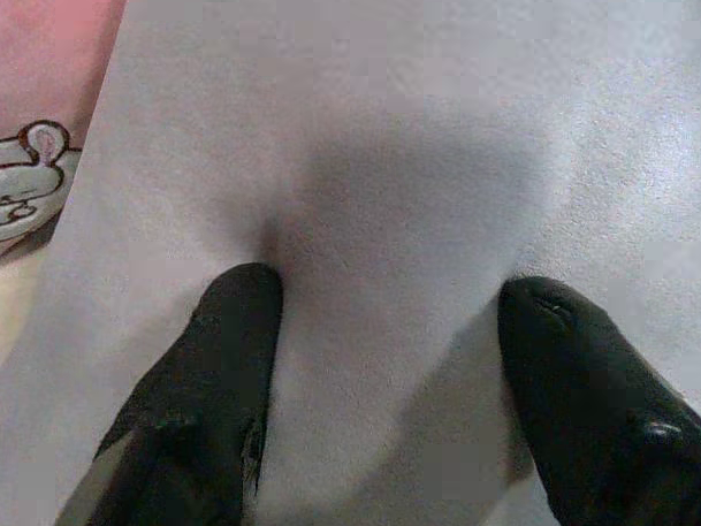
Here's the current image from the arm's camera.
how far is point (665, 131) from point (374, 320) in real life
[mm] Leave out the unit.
67

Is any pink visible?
Yes, in the top left corner.

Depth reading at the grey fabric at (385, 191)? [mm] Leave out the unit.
92

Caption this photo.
Two black gripper fingers hover over a plain pale grey surface.

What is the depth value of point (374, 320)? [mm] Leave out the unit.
93

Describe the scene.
Two dark, rounded gripper fingers reach in from the bottom over a pale grey, smooth-looking surface with soft shadows on it. At the left edge there is a patch of pink and part of a white cartoon animal with a dark outline.

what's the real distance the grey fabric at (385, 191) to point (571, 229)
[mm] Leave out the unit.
40

